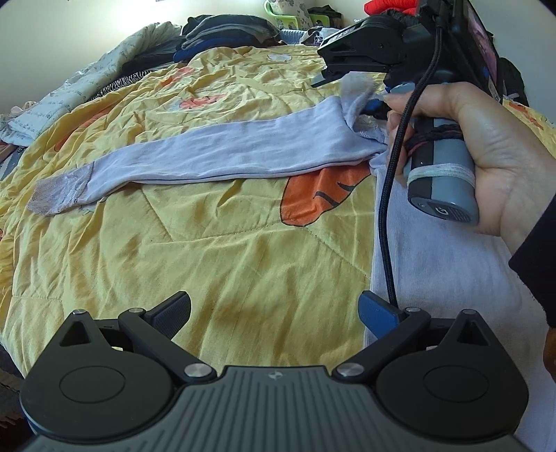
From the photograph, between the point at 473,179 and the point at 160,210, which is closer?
the point at 473,179

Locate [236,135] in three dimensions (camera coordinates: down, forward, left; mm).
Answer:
(-111, 285, 45)

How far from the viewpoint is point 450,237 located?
0.581ft

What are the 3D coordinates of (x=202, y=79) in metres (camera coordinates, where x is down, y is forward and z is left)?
(-0.295, 0.430, 0.141)

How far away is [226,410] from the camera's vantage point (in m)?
0.045

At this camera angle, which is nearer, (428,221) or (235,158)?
(428,221)

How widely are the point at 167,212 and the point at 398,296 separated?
0.193 metres

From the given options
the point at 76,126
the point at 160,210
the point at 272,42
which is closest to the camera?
the point at 160,210

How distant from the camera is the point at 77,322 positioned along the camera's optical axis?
0.073 metres

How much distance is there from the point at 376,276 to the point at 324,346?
5.9 centimetres

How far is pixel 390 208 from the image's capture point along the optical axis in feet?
0.642

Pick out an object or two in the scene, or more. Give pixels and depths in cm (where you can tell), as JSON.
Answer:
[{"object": "lace cuff", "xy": [58, 193]}, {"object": "pale printed quilt", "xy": [62, 101]}, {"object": "green basket", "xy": [288, 13], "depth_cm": 154.6}, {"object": "yellow quilt", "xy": [215, 257], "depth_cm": 18.4}]

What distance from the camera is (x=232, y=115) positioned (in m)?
0.319

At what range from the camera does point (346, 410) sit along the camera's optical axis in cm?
4.5

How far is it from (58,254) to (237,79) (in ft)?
1.366

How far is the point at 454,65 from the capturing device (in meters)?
0.112

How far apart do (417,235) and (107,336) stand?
206 millimetres

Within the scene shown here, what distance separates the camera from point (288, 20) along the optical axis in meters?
1.545
